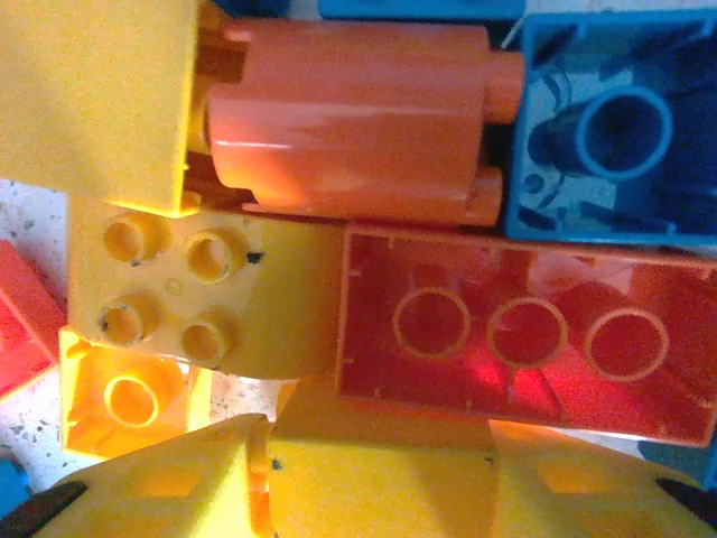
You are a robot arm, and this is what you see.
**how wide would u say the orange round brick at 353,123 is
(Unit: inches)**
1.5 in.

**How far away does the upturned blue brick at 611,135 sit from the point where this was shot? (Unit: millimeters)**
75 mm.

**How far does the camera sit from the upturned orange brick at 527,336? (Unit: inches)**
3.1 in.

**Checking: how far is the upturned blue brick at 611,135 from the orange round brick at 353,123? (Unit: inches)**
1.8 in.

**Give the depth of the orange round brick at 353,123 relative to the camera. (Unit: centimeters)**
6.1 cm.

